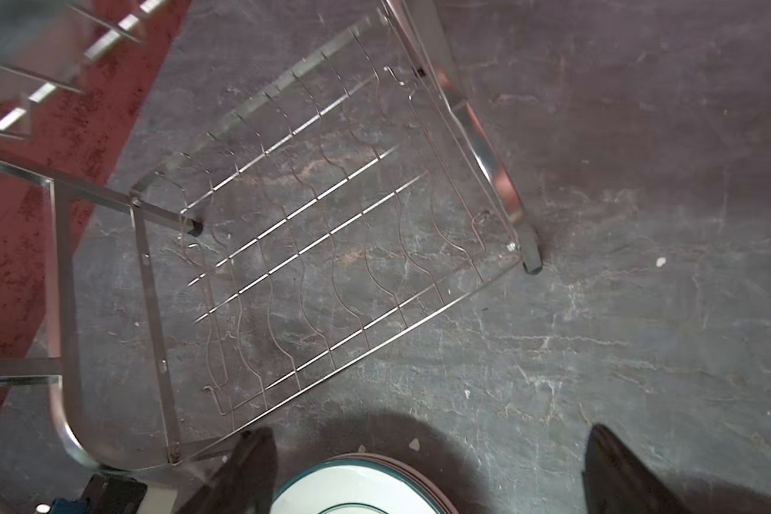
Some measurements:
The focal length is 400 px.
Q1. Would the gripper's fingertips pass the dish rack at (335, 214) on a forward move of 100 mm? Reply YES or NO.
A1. NO

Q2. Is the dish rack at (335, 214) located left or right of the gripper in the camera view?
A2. left

